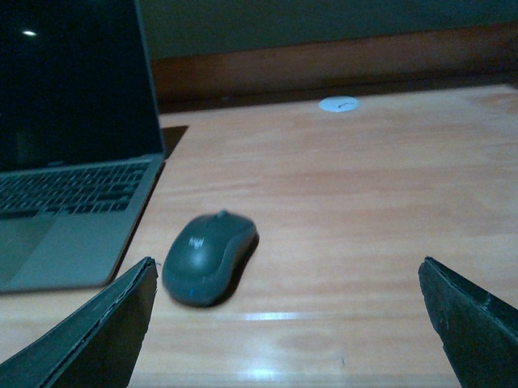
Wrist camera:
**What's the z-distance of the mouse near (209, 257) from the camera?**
233 millimeters

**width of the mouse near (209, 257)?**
52 millimeters

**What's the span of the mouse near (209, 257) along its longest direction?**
84 millimeters

